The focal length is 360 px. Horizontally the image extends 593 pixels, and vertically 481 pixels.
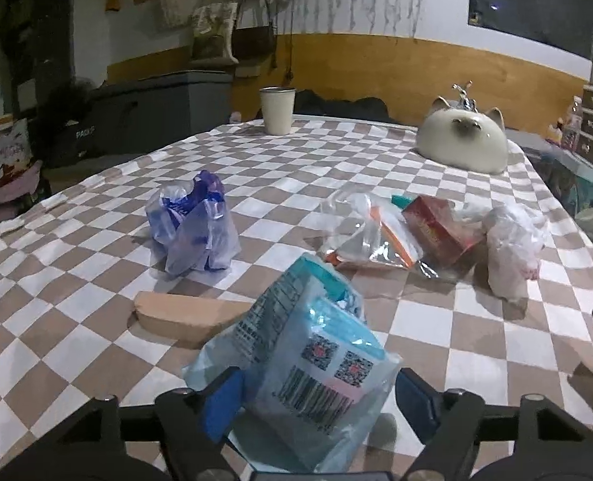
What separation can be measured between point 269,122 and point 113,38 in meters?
1.892

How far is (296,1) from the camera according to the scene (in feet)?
4.599

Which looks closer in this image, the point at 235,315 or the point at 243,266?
the point at 235,315

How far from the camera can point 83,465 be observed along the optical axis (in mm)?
53

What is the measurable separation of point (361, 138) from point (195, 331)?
0.593m

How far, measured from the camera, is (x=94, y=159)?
1.653 m

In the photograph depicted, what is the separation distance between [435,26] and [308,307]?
5.227 ft

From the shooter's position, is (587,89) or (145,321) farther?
(587,89)

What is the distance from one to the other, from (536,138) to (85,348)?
57.68 inches

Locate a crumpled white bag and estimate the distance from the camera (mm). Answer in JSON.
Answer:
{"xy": [512, 244], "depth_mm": 220}

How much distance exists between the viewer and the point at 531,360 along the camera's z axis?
0.175m

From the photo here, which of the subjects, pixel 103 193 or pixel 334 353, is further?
pixel 103 193

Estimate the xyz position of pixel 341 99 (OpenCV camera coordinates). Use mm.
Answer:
(195, -652, 1533)

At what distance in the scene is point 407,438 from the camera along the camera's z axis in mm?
137

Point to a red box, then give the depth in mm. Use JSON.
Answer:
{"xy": [440, 230], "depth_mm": 248}

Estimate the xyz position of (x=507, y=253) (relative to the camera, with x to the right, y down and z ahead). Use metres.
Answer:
(0.147, 0.005, 0.219)

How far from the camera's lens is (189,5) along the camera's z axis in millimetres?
1541

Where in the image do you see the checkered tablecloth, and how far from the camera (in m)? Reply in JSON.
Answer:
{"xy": [81, 287], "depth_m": 0.246}

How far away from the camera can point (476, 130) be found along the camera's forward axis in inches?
20.80

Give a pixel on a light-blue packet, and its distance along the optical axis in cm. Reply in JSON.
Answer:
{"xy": [307, 359], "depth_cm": 12.1}

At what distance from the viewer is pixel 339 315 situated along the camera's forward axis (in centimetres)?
12.7

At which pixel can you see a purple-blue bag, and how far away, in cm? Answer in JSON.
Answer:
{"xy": [195, 225], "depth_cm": 23.7}
